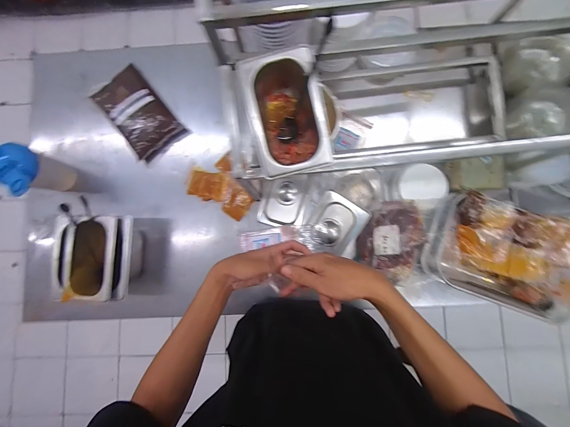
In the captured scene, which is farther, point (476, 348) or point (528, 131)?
point (476, 348)

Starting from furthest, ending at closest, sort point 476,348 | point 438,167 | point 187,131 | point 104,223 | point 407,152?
point 476,348, point 187,131, point 438,167, point 104,223, point 407,152

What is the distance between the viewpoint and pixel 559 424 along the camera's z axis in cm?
128.1

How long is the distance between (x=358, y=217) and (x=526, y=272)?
36.2 centimetres

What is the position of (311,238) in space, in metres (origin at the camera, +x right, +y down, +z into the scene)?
(0.062, 0.058, 0.600)

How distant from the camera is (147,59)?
68.8 centimetres

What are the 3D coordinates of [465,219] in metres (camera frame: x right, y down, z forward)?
(0.391, 0.014, 0.558)

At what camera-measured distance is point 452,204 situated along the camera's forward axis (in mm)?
552

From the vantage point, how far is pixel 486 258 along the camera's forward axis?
542mm

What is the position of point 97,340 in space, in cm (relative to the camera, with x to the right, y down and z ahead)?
(-105.3, 71.3, 144.9)

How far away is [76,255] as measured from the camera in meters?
0.538

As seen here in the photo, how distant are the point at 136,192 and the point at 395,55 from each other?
0.741 meters

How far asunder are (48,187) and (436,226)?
3.035 feet

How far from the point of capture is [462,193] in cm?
57.0

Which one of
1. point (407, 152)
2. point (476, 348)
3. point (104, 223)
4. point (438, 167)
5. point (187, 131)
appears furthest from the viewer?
point (476, 348)

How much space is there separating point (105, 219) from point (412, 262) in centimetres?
64.1

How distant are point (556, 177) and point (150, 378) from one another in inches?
33.46

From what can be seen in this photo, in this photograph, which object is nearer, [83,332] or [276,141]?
[276,141]

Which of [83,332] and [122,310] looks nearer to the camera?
[122,310]

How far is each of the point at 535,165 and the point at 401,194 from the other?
266 millimetres

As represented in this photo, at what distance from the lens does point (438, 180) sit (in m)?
0.587

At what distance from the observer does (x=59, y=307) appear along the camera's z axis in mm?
544

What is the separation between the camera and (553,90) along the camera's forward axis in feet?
1.902
